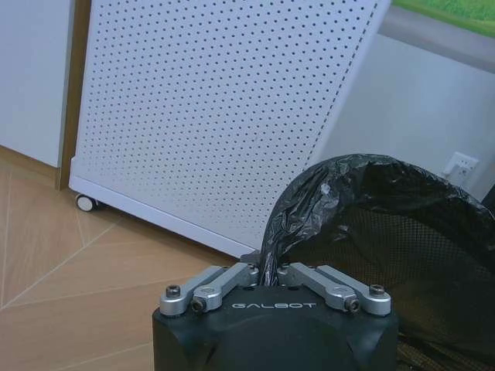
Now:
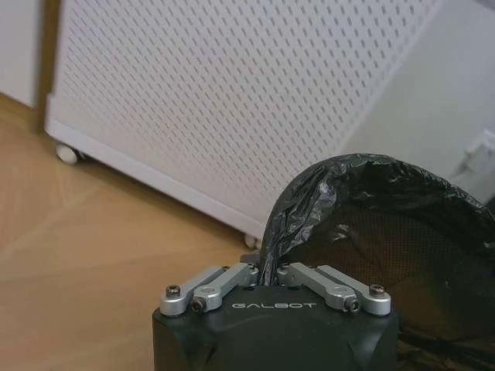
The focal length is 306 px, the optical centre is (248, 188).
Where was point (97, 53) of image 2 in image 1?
[107, 121]
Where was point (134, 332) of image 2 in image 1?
[141, 343]
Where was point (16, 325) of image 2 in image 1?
[45, 337]
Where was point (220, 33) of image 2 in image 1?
[198, 97]
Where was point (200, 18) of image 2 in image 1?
[183, 88]
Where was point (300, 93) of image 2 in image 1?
[266, 134]
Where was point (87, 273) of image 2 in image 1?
[102, 297]
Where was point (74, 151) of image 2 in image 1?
[91, 200]
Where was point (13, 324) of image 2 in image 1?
[42, 336]
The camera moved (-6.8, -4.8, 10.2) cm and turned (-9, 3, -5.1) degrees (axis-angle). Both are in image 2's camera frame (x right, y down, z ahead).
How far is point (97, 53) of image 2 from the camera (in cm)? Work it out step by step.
Match in image 1: (107, 121)
Lens distortion: small
Without the rotation = (107, 121) rotated by (9, -3, 5.1) degrees = (88, 52)
Shift in x = 88 − 97 = -9 px, too small to triangulate
Depth by eye ≈ 53.5 cm
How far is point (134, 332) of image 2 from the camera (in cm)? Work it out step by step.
Match in image 1: (141, 343)
Lens distortion: small
Without the rotation = (141, 343) rotated by (9, -3, 5.1) degrees = (119, 279)
Shift in y = 279 − 332 = -53 px
Pixels from centre = 279 − 188 = 91 px
Depth = (focal length × move down − pixels from centre × move ahead) / shift = (306 × (-4.8) − 91 × 10.2) / (-53) = (-1468.8 − 928.2) / (-53) = -2397 / (-53) = 45.2 cm
